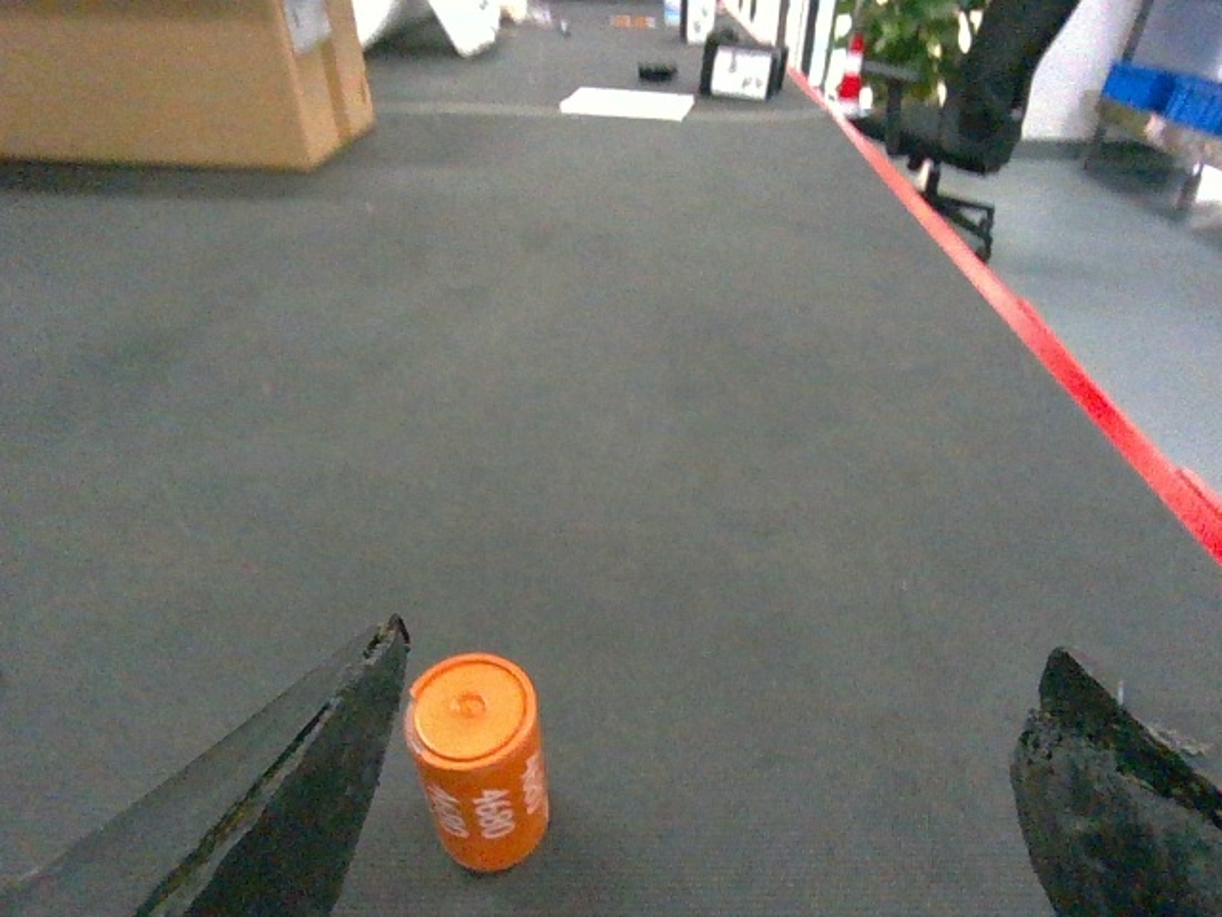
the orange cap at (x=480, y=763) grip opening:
4.2cm
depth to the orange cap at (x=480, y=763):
24.6cm
